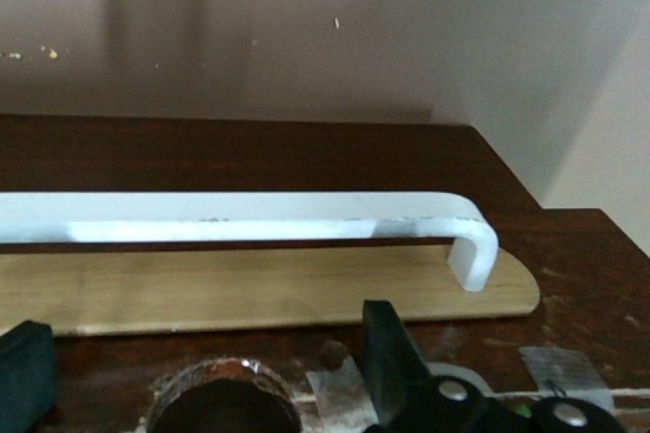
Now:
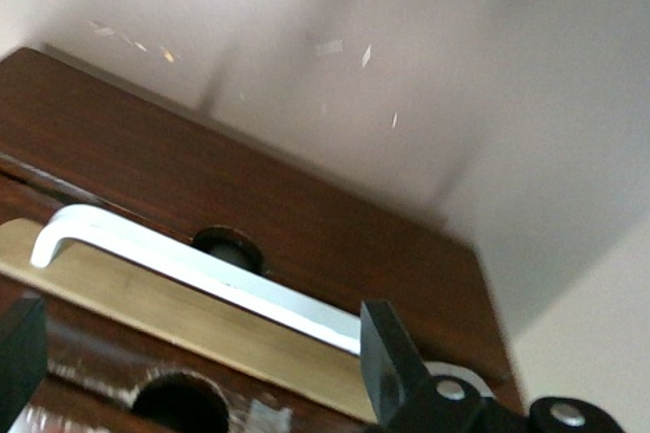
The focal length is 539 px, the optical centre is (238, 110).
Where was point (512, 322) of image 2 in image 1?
[534, 184]
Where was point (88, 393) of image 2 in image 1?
out of view
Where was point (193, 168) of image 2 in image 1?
[129, 170]
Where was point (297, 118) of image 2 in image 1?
[228, 64]
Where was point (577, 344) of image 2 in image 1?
[604, 178]
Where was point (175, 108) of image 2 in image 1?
[87, 110]
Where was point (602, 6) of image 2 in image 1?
out of view
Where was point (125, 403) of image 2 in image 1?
out of view
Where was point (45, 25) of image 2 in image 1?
out of view
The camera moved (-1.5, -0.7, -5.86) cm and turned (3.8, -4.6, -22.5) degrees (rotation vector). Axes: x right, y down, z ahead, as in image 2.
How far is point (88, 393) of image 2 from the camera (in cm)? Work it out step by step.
Match in image 1: out of view, so can't triangulate
Estimated depth ≈ 19.0 cm
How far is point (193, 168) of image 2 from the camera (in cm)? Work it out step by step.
Match in image 1: (129, 170)
Lens distortion: small
Corrected for the turn = (129, 170) rotated by (-3.8, 4.6, 22.5) degrees = (150, 167)
Parallax in x = 150 − 193 = -43 px
Pixels from centre = 150 − 238 = -88 px
Depth = (focal length × move right − pixels from centre × move ahead) ÷ parallax = (539 × (-1.5) − (-88) × (-5.86)) ÷ (-43) = (-808.5 − 515.68) ÷ (-43) = -1324.18 ÷ (-43) = 30.8 cm
